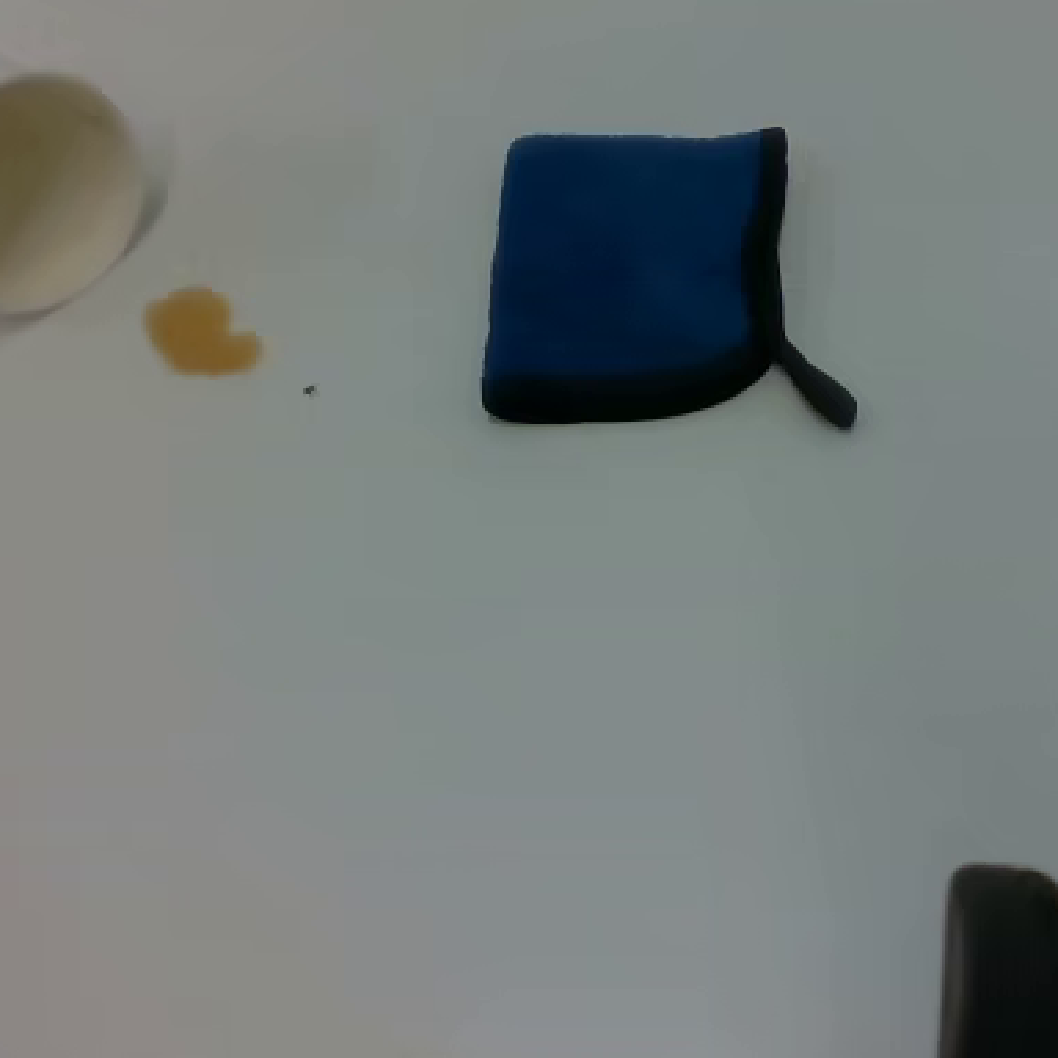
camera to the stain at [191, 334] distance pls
0.619 metres
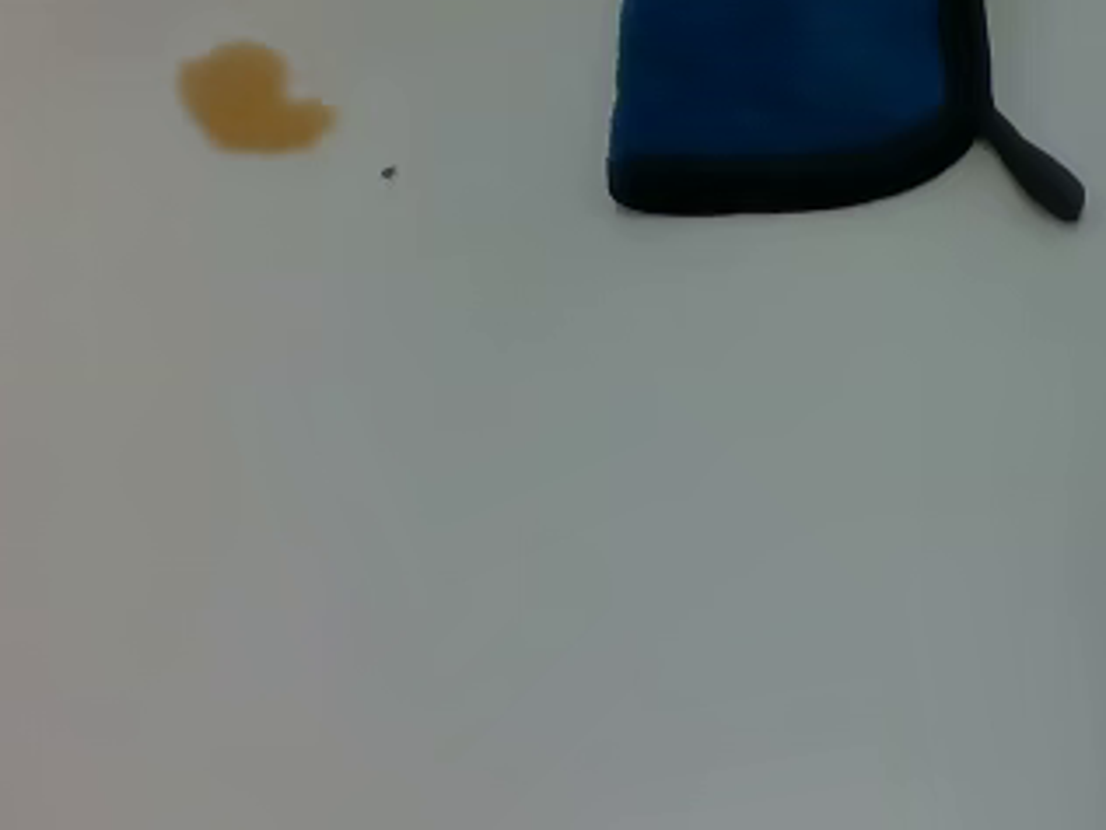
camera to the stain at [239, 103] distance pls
0.618 metres
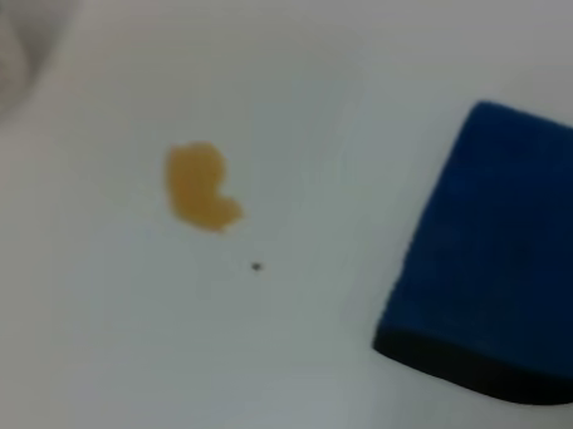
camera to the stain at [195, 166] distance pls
0.387 metres
